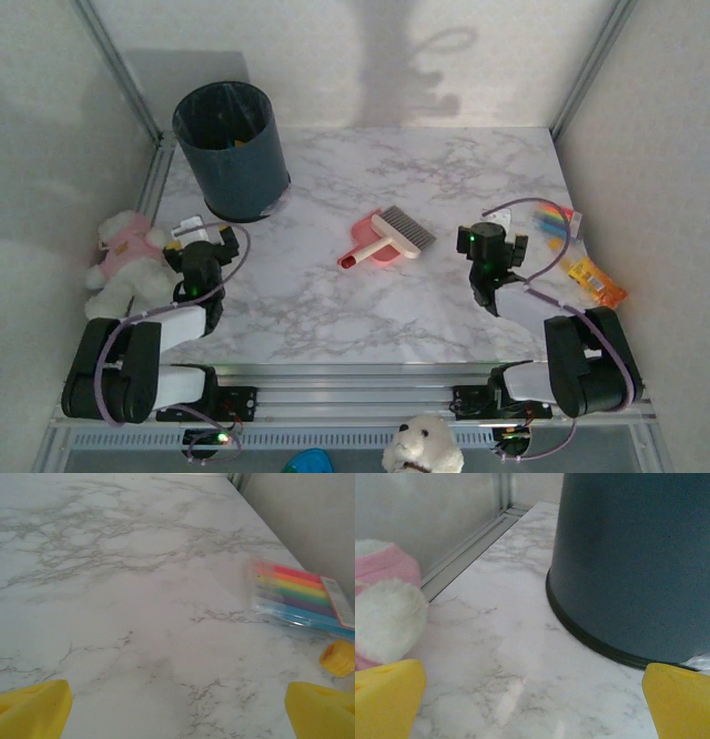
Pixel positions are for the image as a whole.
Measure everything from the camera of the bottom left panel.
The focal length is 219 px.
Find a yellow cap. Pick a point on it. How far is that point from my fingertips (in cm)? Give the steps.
Where the fingertips would meet: pixel (178, 691), depth: about 9.3 cm
Yellow cap: pixel (337, 657), depth: about 19.3 cm
Ahead = object depth - fingertip depth = 19.3 - 9.3 = 10.0 cm
Right of the fingertips: about 14.2 cm
Down from the fingertips: about 0.9 cm
Total distance = sqrt(ahead^2 + right^2 + down^2) = sqrt(10.0^2 + 14.2^2 + 0.9^2) = 17.4 cm
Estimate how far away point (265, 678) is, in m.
0.207
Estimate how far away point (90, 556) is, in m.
0.261
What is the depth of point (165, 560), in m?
0.280
